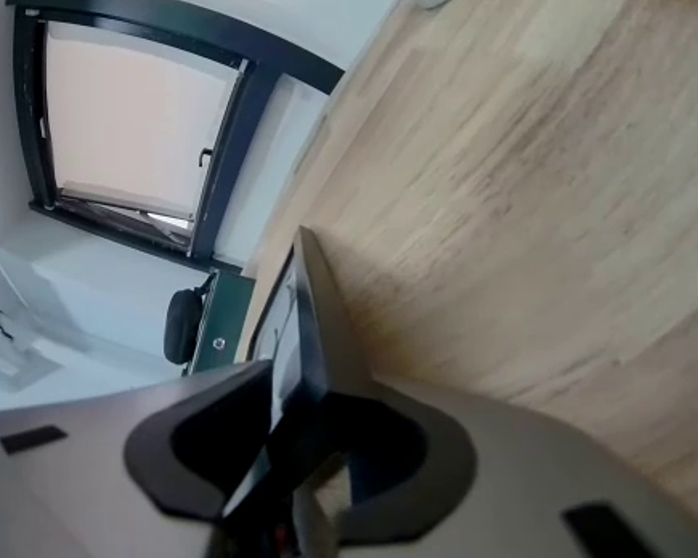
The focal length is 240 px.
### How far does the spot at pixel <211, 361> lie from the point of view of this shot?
0.363 m

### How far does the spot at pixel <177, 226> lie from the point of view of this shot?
0.970 m

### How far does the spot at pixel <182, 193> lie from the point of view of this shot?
0.869 m

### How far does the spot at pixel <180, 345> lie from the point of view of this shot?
0.353 m

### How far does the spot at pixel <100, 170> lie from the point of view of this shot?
0.645 m

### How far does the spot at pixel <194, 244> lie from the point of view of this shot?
0.904 m

